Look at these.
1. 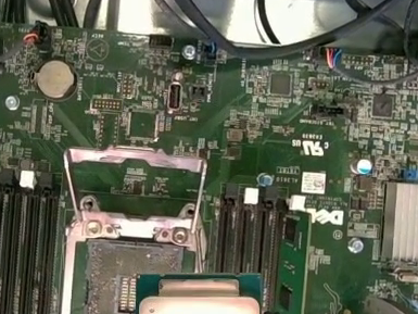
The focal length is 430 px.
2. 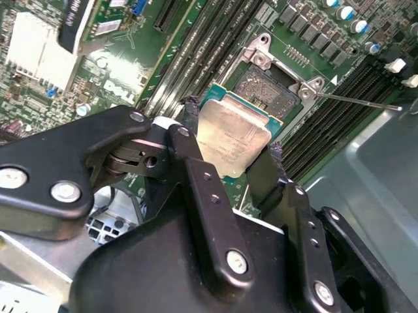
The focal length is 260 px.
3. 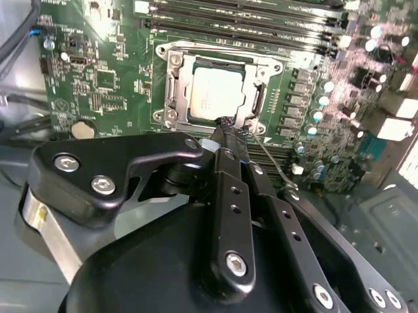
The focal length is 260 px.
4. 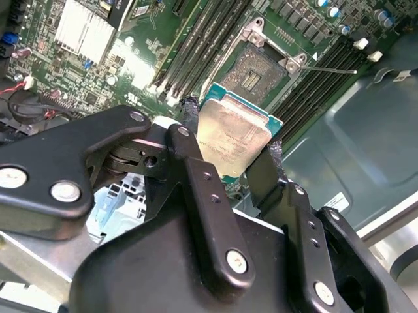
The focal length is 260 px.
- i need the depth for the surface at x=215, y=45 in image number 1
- 217 millimeters.
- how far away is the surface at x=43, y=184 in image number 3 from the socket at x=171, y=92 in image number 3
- 159 millimeters.
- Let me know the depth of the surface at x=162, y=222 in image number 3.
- 74 millimeters.
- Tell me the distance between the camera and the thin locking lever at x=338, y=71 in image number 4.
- 255 millimeters.
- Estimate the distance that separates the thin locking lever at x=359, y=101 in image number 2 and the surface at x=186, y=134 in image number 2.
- 165 millimeters.
